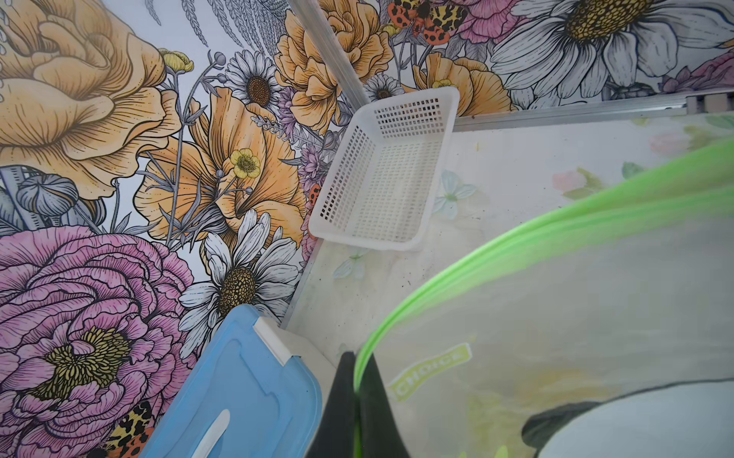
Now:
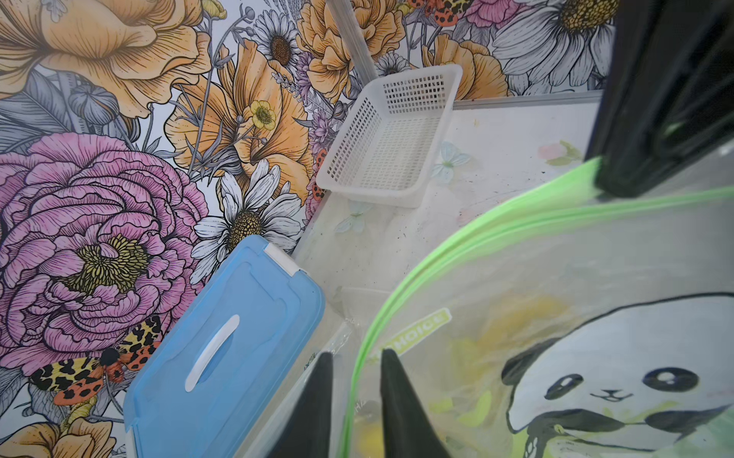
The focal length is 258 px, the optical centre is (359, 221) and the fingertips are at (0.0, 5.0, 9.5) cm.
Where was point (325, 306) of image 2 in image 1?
[321, 406]
